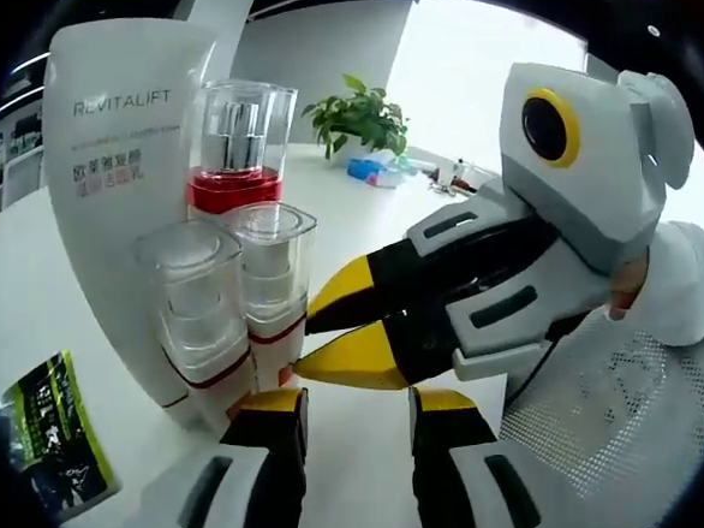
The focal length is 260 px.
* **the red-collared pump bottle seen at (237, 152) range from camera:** 80 millimeters
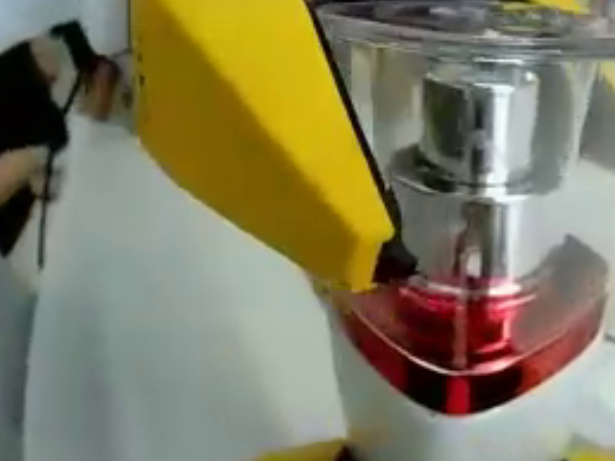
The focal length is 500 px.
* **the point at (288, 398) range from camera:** 219 millimeters
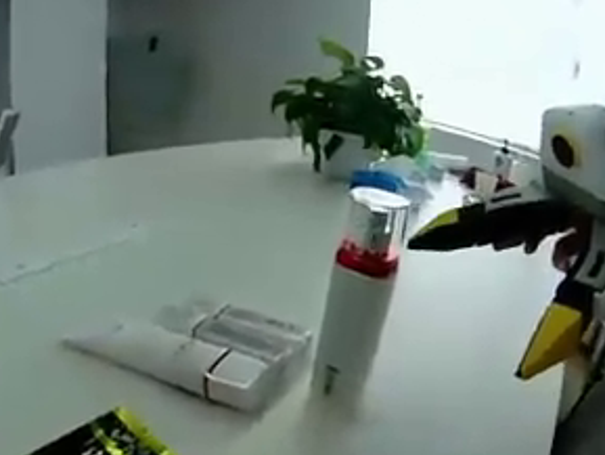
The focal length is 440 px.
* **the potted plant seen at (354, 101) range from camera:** 1062 millimeters
